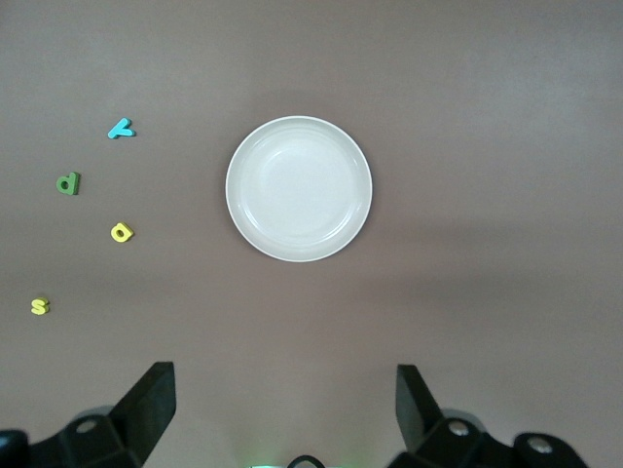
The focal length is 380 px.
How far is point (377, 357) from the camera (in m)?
0.600
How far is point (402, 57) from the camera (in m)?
0.493
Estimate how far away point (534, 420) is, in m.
0.632
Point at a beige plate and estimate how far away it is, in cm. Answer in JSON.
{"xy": [299, 188], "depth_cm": 52.9}
